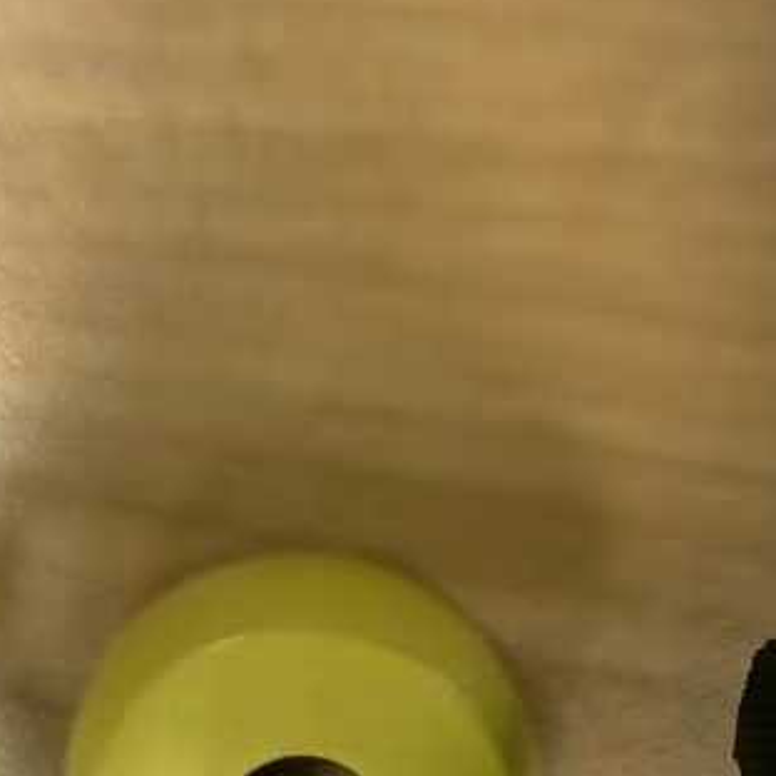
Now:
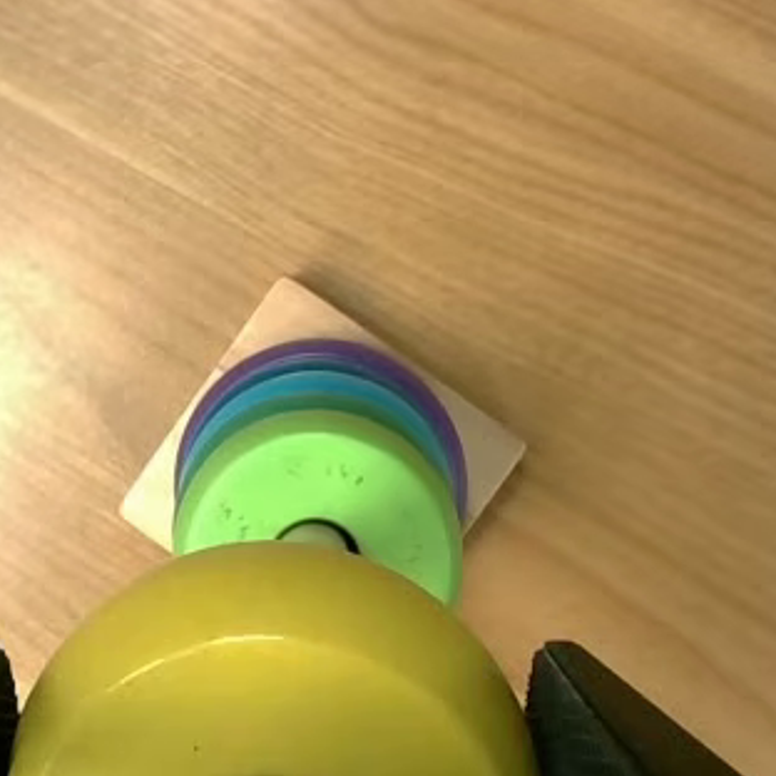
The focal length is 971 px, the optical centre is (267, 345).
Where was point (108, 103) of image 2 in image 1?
out of view
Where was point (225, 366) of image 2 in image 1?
out of view
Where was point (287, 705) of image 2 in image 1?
moved
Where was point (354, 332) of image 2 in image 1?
out of view
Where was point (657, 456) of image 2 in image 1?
out of view
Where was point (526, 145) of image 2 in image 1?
out of view
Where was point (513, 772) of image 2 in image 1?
on the gripper
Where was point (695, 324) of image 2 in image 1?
out of view
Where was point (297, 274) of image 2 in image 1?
out of view
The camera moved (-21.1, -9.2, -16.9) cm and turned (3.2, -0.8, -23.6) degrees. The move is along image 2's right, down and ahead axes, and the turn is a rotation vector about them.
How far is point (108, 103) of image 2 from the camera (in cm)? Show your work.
Same point in image 1: out of view, so can't triangulate
Depth ≈ 29.5 cm
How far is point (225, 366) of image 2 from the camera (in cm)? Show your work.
Same point in image 1: out of view, so can't triangulate
Depth ≈ 27.4 cm
